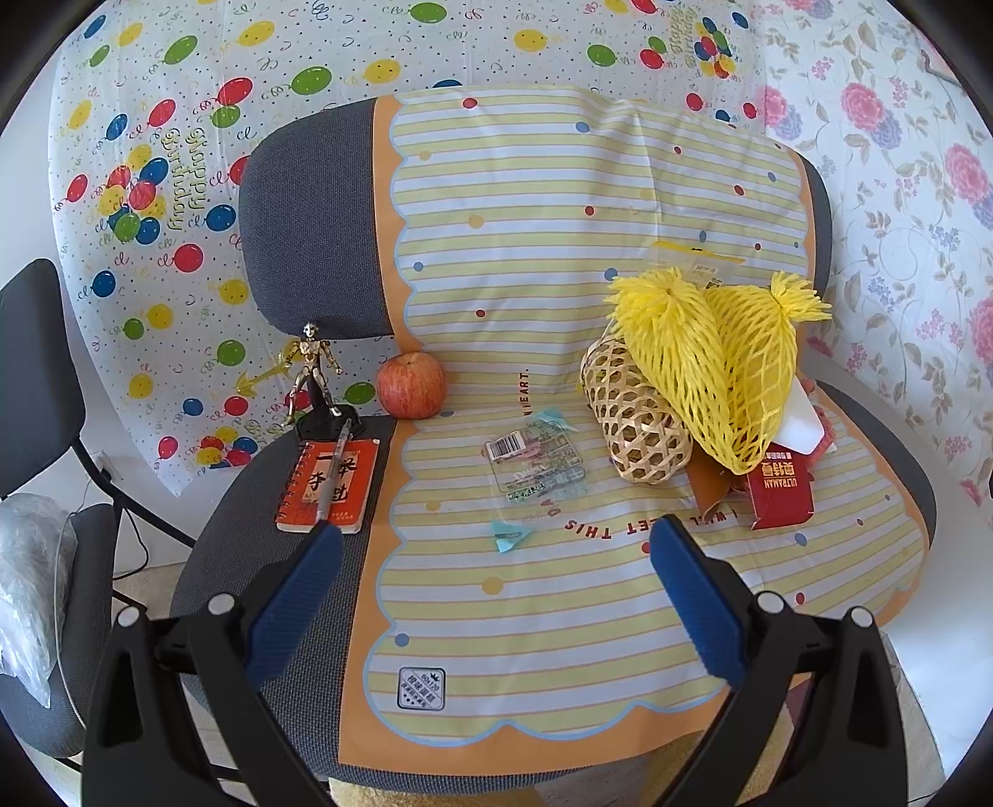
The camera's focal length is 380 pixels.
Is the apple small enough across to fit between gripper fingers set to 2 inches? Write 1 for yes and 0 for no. 0
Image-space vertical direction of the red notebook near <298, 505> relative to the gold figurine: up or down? Down
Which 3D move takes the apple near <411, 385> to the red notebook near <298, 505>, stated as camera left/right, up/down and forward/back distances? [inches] 3.3 inches left, 4.2 inches down and 3.4 inches back
